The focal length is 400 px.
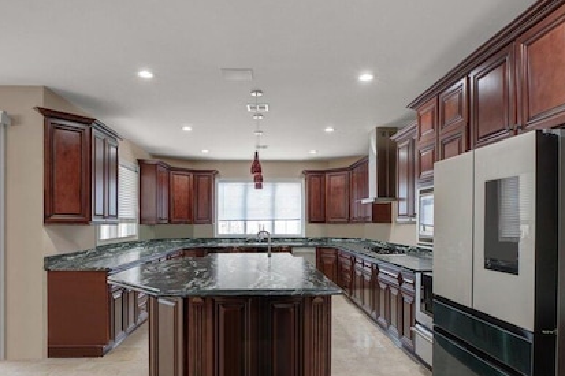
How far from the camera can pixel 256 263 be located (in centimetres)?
335

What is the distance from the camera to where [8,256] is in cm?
374

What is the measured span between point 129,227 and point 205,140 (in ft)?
6.68

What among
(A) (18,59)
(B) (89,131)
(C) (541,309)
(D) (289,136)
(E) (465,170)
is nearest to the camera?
(C) (541,309)

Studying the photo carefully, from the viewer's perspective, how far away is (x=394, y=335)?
161 inches

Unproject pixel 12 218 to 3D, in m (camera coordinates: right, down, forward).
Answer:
(-2.56, 0.30, 3.78)

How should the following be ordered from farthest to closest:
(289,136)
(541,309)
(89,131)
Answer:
(289,136)
(89,131)
(541,309)

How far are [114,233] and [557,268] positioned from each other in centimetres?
572

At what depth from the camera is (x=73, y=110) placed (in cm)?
450

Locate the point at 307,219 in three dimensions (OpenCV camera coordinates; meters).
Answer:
(0.49, 0.66, 8.02)

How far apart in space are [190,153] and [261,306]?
5637 millimetres

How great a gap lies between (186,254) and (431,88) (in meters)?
4.93

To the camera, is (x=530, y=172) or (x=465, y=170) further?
(x=465, y=170)

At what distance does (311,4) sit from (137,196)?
5.24m

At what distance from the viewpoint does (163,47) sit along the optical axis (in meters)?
3.01

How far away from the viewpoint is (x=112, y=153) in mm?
4809

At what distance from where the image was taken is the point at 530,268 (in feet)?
5.78

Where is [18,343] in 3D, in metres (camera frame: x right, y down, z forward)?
(-2.53, 1.50, 3.70)

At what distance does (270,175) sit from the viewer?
8.22 meters

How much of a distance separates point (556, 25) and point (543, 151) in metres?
0.72

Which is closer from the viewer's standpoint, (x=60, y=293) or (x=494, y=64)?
(x=494, y=64)

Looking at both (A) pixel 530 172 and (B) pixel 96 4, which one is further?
(B) pixel 96 4

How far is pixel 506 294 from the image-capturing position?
1882 mm
